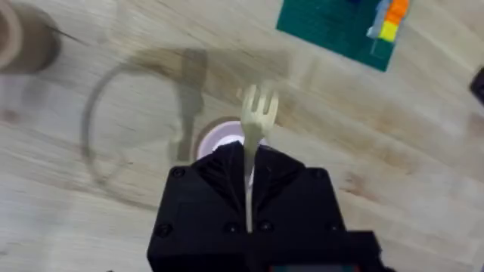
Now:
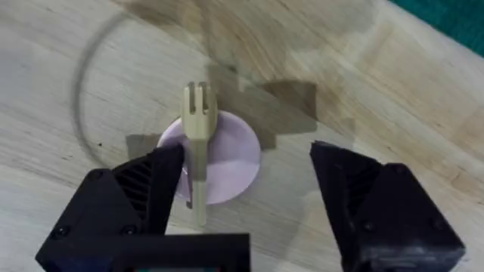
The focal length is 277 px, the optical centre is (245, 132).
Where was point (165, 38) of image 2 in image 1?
[173, 83]
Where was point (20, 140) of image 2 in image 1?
[74, 166]
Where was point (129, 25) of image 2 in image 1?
[149, 77]
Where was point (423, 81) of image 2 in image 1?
[346, 91]
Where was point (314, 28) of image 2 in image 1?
[269, 65]
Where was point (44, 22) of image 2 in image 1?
[93, 82]
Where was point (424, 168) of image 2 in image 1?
[362, 151]
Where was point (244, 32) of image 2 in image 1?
[224, 73]
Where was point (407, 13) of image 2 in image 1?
[325, 49]
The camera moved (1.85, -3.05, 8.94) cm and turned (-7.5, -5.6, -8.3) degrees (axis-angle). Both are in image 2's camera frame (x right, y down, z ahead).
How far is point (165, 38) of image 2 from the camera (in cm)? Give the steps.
Same point in image 1: (173, 83)
Lens distortion: small
Corrected for the turn = (173, 83) rotated by (7.5, 5.6, 8.3) degrees = (210, 38)
Disparity in x = 210 − 165 = 45 px
Pixels from centre = 210 − 245 = -35 px
Depth = (focal length × move right − pixels from centre × move ahead) ÷ disparity = (277 × 1.85 − (-35) × 8.94) ÷ 45 = (512.45 − (-312.9)) ÷ 45 = 825.35 ÷ 45 = 18.3 cm
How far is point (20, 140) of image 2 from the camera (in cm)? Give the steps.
Same point in image 1: (74, 166)
Lens distortion: small
Corrected for the turn = (74, 166) rotated by (7.5, 5.6, 8.3) degrees = (109, 107)
Disparity in x = 109 − 20 = 89 px
Pixels from centre = 109 − 245 = -136 px
Depth = (focal length × move right − pixels from centre × move ahead) ÷ disparity = (277 × 1.85 − (-136) × 8.94) ÷ 89 = (512.45 − (-1215.84)) ÷ 89 = 1728.29 ÷ 89 = 19.4 cm
